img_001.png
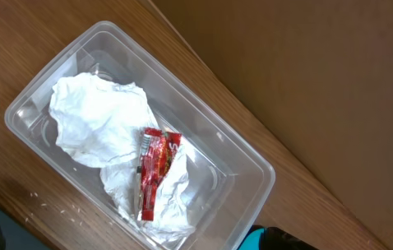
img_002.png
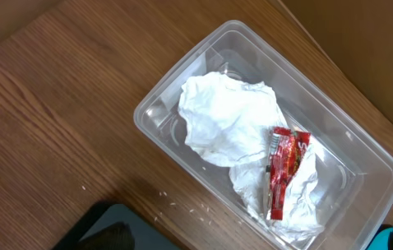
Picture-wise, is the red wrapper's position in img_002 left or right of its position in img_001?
right

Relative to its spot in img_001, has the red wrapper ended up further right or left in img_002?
right

